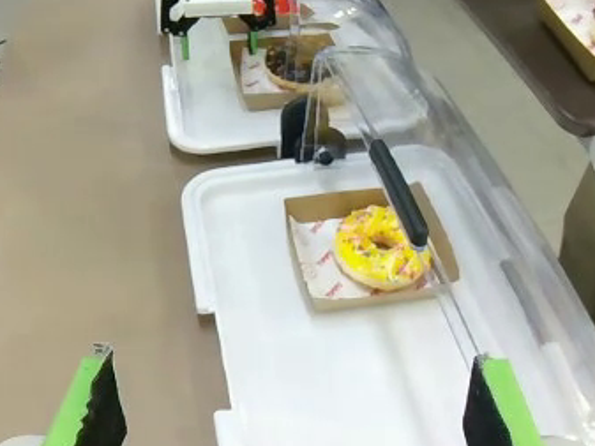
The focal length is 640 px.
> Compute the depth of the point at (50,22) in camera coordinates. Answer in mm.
952 millimetres
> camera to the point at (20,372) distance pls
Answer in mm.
526 millimetres
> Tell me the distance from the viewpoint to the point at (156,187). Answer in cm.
69.2 centimetres
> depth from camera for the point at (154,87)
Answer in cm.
82.5 centimetres
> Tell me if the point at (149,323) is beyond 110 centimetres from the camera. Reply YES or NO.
NO
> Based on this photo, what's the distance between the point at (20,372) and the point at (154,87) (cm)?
43.9 centimetres
